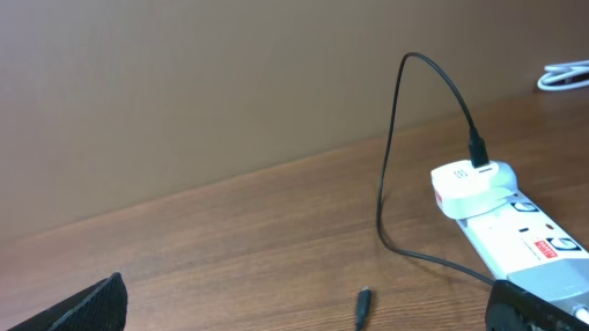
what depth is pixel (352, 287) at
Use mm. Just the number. 344
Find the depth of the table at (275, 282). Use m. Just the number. 0.386
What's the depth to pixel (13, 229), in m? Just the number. 0.747
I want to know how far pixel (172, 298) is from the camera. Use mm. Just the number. 421
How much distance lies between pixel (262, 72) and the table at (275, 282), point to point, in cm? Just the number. 33.1
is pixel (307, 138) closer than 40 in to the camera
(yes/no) Yes.
